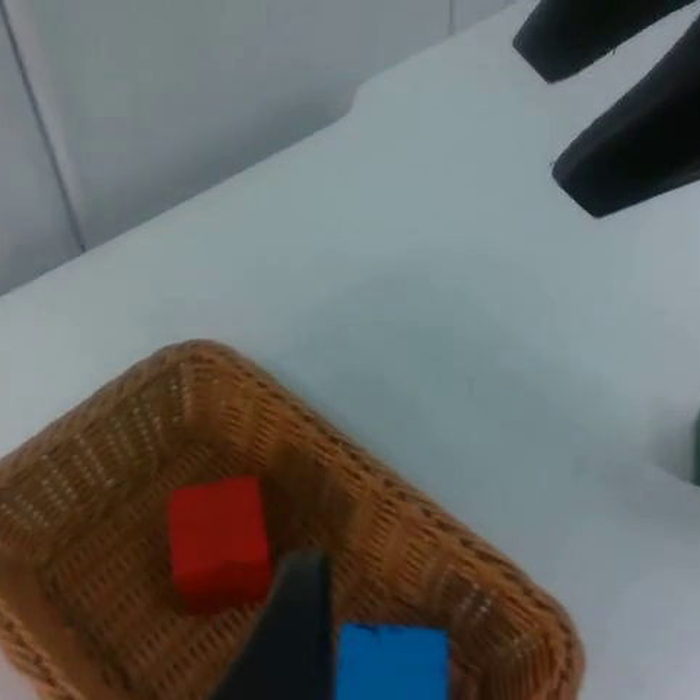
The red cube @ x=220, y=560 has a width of 4.8 centimetres.
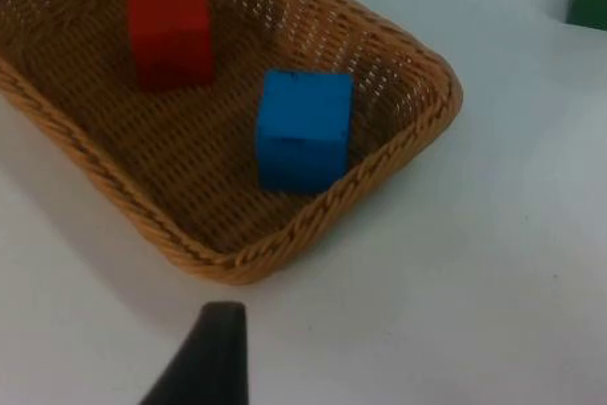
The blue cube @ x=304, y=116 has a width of 4.9 centimetres.
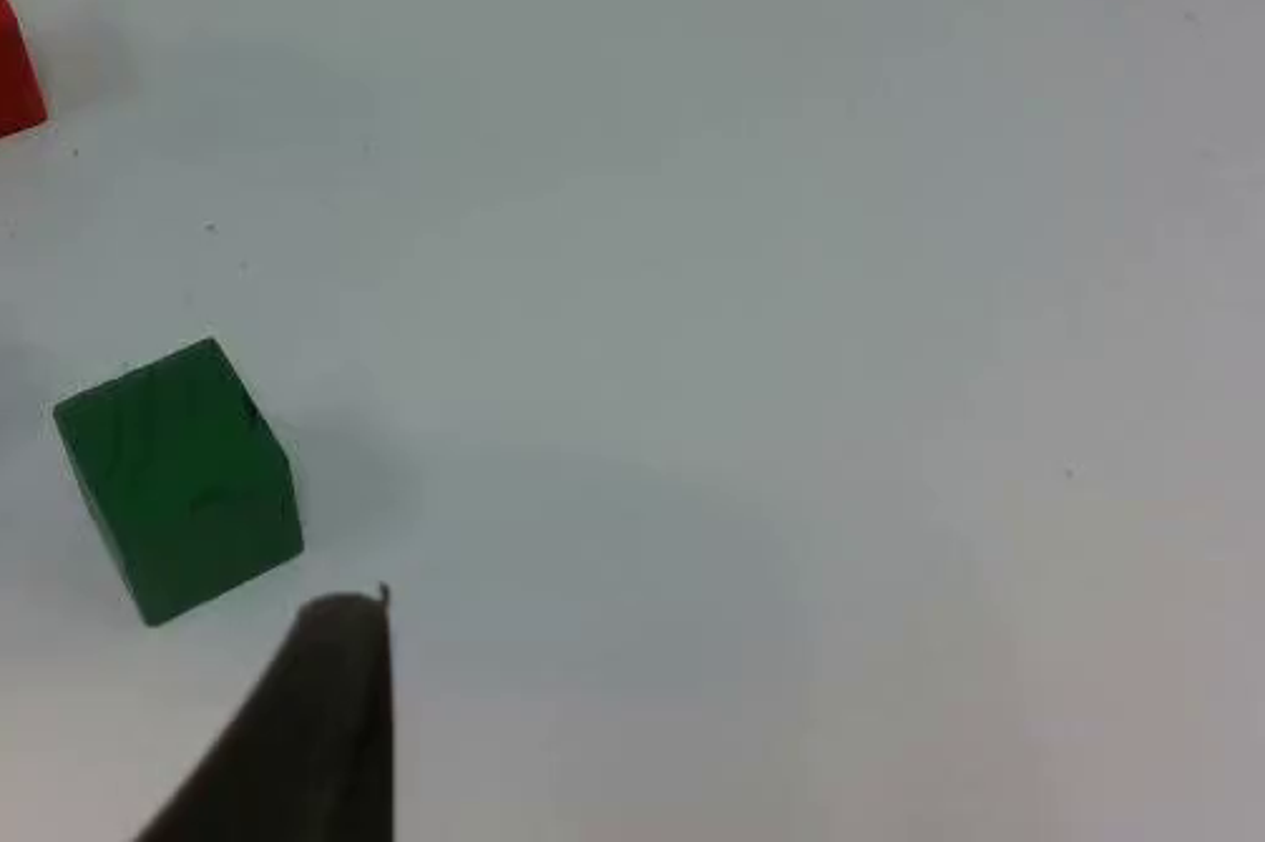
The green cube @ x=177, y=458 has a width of 4.9 centimetres.
